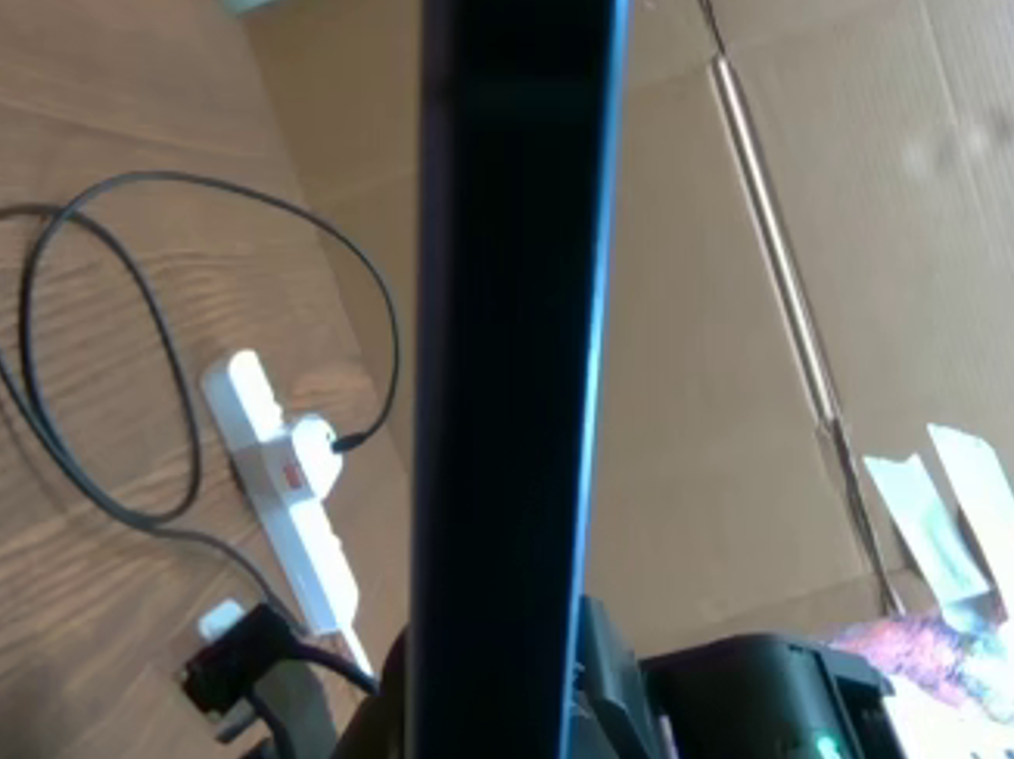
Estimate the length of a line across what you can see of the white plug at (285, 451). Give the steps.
Actual size: about 20.2 cm
Edges: (243, 354), (354, 611)
Size in the image = sqrt((354 - 243)^2 + (611 - 354)^2) = 280 px
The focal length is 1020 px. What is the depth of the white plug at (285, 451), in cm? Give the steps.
Depth = focal length * actual size / size in the image = 1020 * 20.2 / 280 = 73.6 cm
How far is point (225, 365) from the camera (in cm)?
68.0
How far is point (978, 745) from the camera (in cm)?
36.7
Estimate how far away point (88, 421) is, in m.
0.527
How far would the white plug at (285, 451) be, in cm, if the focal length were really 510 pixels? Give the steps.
Depth = focal length * actual size / size in the image = 510 * 20.2 / 280 = 36.8 cm
